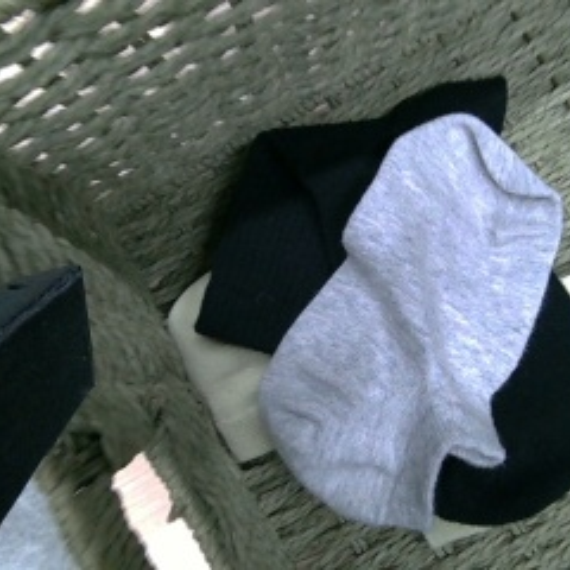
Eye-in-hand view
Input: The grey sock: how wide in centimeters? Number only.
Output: 6.6
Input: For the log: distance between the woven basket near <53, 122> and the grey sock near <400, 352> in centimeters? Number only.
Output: 11.9
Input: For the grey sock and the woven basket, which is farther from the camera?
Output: grey sock
